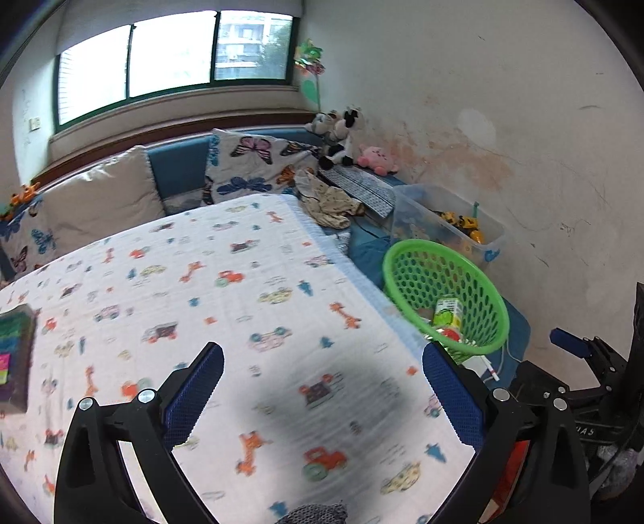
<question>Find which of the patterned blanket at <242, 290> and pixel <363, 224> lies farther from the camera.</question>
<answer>pixel <363, 224></answer>
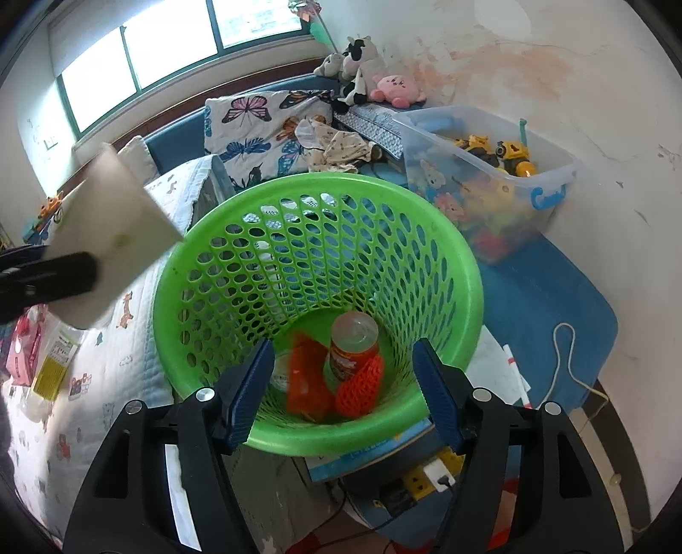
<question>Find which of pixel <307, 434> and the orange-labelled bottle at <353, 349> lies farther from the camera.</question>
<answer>orange-labelled bottle at <353, 349></answer>
